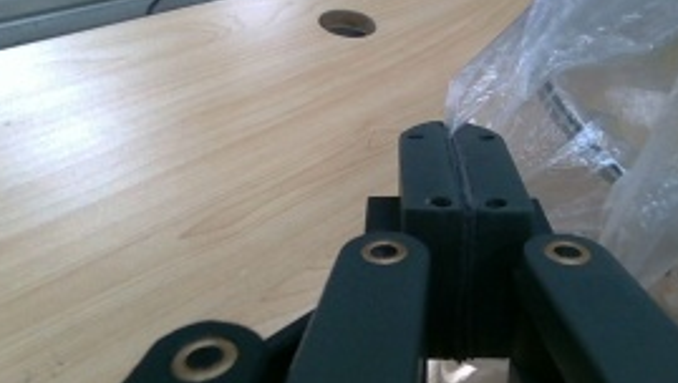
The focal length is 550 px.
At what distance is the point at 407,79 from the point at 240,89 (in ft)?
0.398

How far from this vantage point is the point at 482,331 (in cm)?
8.8

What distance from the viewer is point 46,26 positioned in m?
1.567

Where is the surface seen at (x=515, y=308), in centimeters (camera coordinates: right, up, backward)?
(2.8, -1.9, -8.4)

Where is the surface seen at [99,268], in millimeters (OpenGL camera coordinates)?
(-108, -35, -268)

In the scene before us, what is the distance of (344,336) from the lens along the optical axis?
6.2 centimetres

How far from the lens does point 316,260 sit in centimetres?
27.9

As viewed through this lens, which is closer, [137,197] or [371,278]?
[371,278]

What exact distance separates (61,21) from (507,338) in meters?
1.756

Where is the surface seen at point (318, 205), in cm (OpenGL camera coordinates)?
(-1.0, -0.8, -30.7)

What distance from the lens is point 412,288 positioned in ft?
0.226

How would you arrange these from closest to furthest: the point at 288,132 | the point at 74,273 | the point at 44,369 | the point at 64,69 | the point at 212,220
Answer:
1. the point at 44,369
2. the point at 74,273
3. the point at 212,220
4. the point at 288,132
5. the point at 64,69

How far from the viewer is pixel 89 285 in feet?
0.852

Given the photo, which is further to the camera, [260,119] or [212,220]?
[260,119]

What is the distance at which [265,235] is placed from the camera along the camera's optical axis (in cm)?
28.8

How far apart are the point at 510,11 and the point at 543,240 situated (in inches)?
19.63

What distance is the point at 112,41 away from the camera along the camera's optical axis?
409 millimetres

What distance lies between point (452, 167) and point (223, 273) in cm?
19.2

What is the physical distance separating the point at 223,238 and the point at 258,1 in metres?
0.269

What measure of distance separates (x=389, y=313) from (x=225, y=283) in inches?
8.29

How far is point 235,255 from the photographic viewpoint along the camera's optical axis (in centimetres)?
27.7

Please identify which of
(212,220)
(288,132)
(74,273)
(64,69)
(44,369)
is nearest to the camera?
(44,369)
